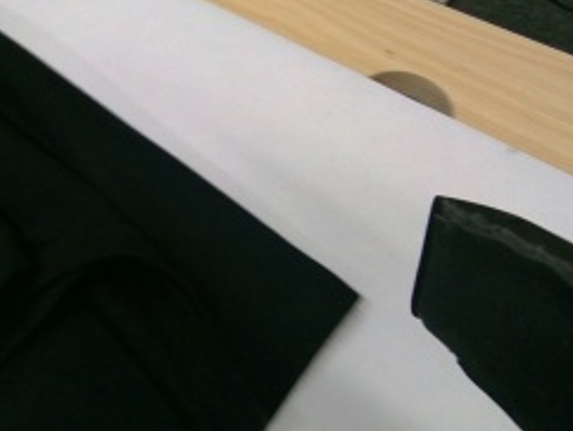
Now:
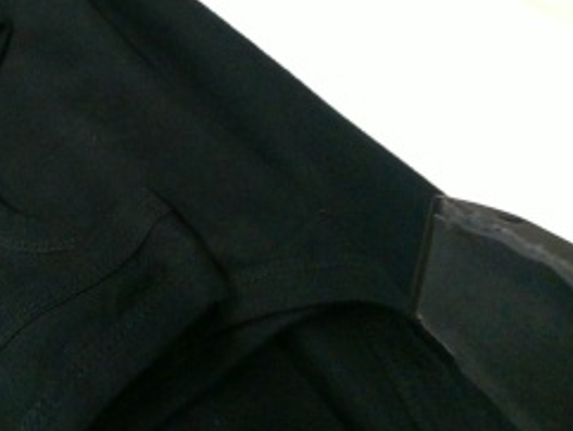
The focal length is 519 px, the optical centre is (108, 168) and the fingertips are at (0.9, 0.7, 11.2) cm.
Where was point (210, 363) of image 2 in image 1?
[23, 320]
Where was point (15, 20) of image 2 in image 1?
out of view
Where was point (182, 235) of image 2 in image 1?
[0, 228]
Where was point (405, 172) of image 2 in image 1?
[173, 164]
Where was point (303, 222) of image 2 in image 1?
[88, 207]
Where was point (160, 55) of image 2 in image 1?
out of view
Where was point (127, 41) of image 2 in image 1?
out of view
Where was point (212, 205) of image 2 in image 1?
[28, 204]
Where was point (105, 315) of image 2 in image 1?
out of view
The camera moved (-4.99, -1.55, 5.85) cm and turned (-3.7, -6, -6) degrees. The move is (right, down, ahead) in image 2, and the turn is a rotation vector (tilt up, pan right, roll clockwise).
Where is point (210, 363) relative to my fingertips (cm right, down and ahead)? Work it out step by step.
In image 1: (23, 320)
Lens distortion: small
With the camera's turn undone = (23, 320) rotated by (3.7, 6, 6) degrees = (66, 276)
Disparity in x = 66 − 210 = -144 px
Pixels from centre = 66 − 108 = -42 px
Depth = (focal length × move right − pixels from centre × move ahead) / disparity = (519 × (-4.99) − (-42) × 5.85) / (-144) = (-2589.81 − (-245.7)) / (-144) = -2344.11 / (-144) = 16.3 cm
Right of the camera = (x − centre x) × depth / focal length = (210 − 108) × 16.3 / 519 = 3.2 cm
Down from the camera = (y − centre y) × depth / focal length = (363 − 168) × 16.3 / 519 = 6.1 cm
From the fingertips = (right, down, depth) − fingertips = (3.2, 6.1, 16.3) − (0.9, 0.7, 11.2) = (2.3, 5.4, 5.1) cm
Would the fingertips close on that exact spot? no
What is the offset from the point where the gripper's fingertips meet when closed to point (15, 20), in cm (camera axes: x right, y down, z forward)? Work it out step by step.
In image 1: out of view, so can't triangulate
Depth by eye ≈ 24.3 cm
Right of the camera = (x − centre x) × depth / focal length = (15 − 108) × 24.3 / 519 = -4.4 cm
Down from the camera = (y − centre y) × depth / focal length = (20 − 168) × 24.3 / 519 = -6.9 cm
From the fingertips = (right, down, depth) − fingertips = (-4.4, -6.9, 24.3) − (0.9, 0.7, 11.2) = (-5.3, -7.6, 13.1) cm
Would the fingertips close on that exact spot? no
